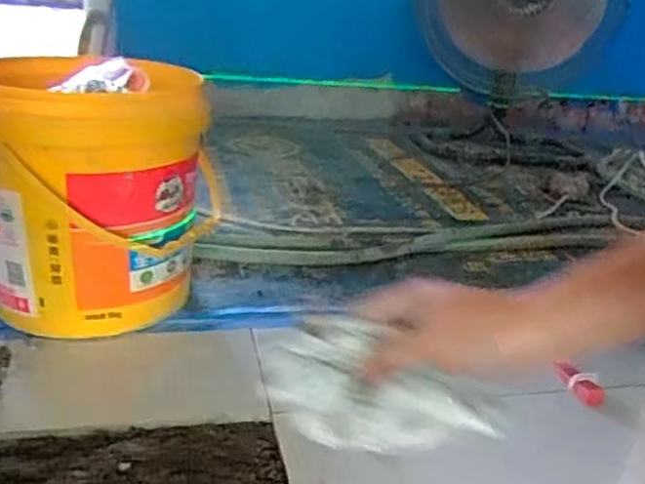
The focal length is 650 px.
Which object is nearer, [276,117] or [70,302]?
[70,302]

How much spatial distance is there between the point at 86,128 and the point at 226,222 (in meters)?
0.395

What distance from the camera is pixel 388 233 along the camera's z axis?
96.2 centimetres

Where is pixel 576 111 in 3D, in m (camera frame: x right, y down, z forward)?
(0.742, -0.381, 1.901)

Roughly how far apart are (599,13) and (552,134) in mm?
366

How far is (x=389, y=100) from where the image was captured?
175.9cm

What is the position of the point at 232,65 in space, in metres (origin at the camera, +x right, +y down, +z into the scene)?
(-0.200, -0.394, 1.467)

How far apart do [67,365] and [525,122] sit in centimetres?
148.5

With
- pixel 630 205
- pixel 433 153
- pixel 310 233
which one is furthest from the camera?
pixel 433 153

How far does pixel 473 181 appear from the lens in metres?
1.319

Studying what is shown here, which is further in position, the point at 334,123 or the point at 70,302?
the point at 334,123

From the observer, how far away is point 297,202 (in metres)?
1.089

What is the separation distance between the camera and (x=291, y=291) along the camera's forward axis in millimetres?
779

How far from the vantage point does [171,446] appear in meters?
0.523

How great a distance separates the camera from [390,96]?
68.76 inches

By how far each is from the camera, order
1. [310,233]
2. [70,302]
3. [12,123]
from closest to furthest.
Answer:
[12,123] → [70,302] → [310,233]

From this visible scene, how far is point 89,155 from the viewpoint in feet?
1.853

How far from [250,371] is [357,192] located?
1.728 feet

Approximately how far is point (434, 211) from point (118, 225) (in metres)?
0.636

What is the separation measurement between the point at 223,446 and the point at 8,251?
0.899 feet

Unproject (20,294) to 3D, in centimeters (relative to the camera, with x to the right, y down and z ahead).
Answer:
(-28.8, 5.0, 62.9)

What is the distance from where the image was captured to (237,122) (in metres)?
1.530
